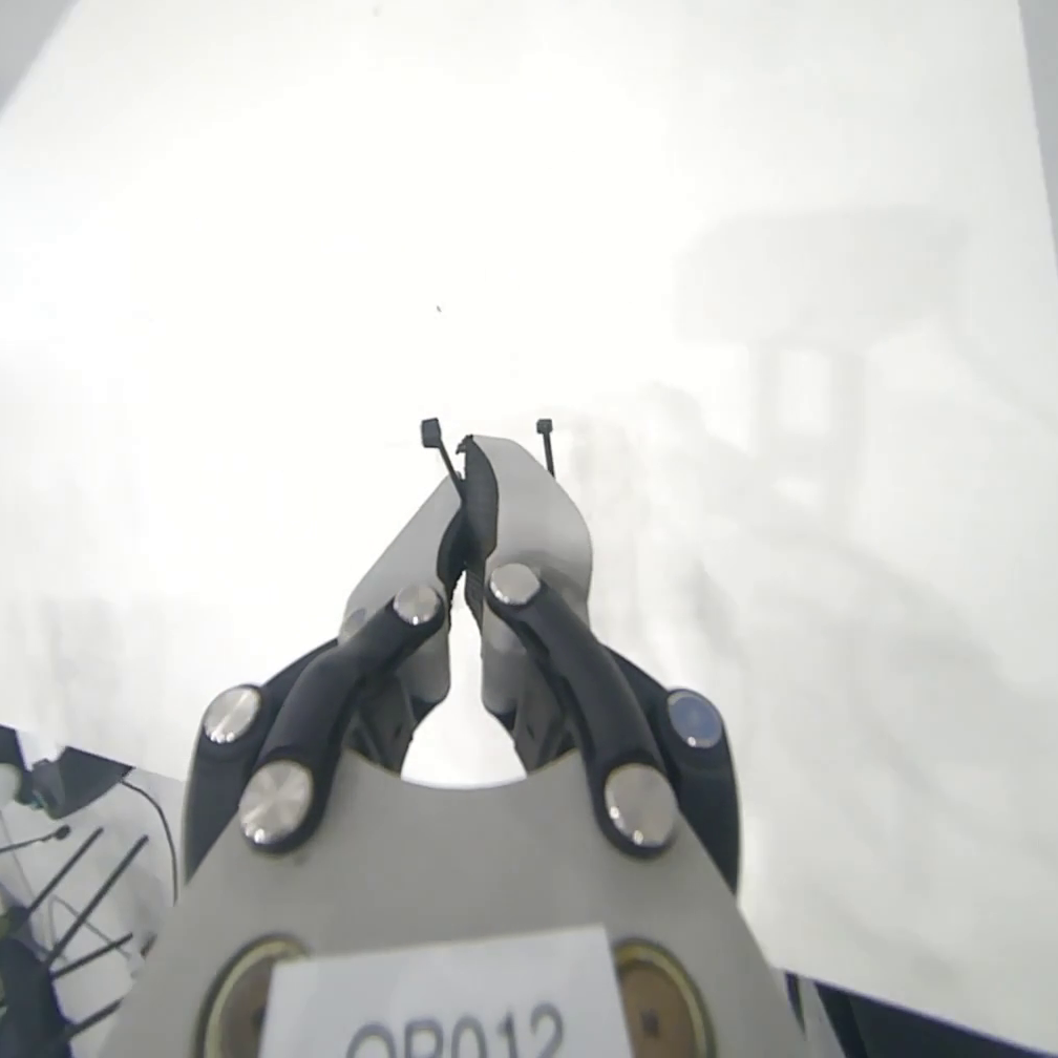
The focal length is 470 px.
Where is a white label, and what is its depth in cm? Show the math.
Position in the image: (522, 994)
Endpoints: (270, 991), (617, 991)
Span in the image = 617 - 270 = 347 px
Physical span ≈ 3.2 cm
Depth = focal length * physical span / span in the image = 470 * 3.2 / 347 = 4.3 cm
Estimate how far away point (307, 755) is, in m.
0.061
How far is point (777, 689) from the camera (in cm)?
17.1
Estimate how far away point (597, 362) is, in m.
0.191
